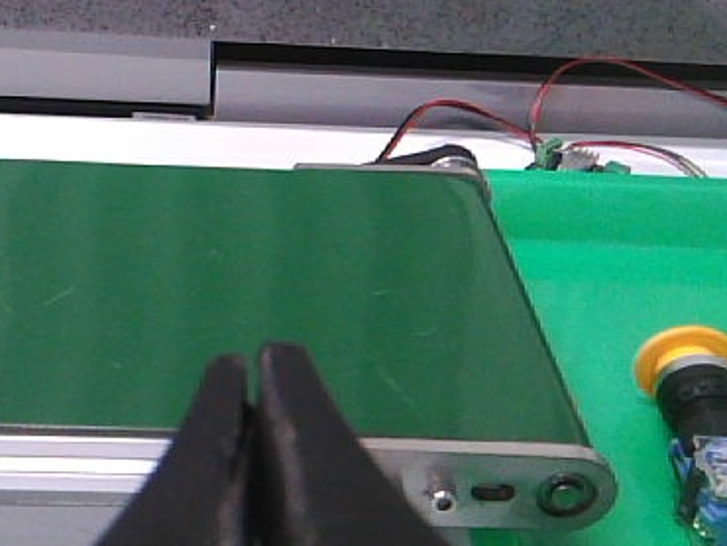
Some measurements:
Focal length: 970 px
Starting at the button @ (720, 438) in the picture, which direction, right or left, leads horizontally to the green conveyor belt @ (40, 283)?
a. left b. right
a. left
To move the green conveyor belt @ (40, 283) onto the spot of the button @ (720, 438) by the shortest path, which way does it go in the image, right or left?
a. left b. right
b. right
